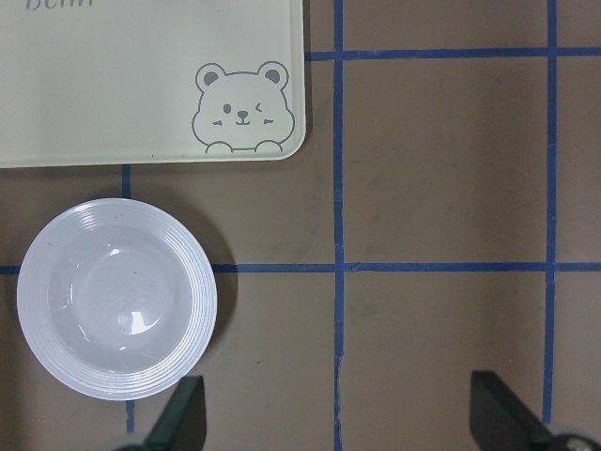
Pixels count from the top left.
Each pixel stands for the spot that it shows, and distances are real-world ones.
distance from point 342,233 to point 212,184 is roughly 15.9 centimeters
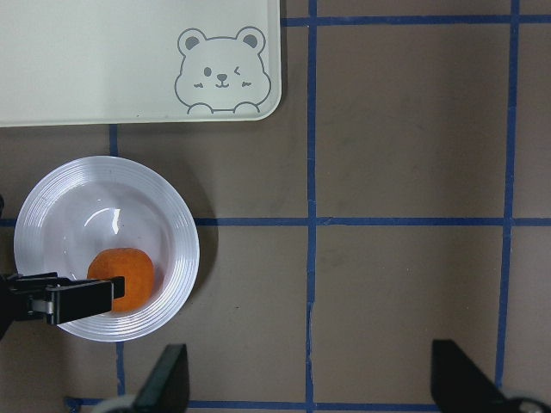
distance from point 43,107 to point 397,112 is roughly 43.2 centimeters
